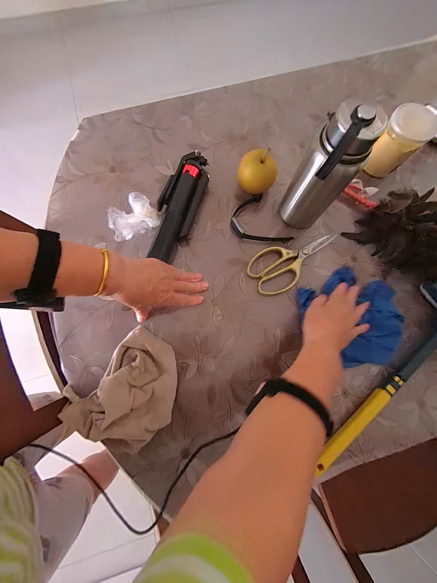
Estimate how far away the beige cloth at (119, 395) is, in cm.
37.3
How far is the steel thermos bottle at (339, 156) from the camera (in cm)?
36.7
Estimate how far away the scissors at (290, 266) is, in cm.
44.6
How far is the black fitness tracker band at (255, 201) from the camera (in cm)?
45.4
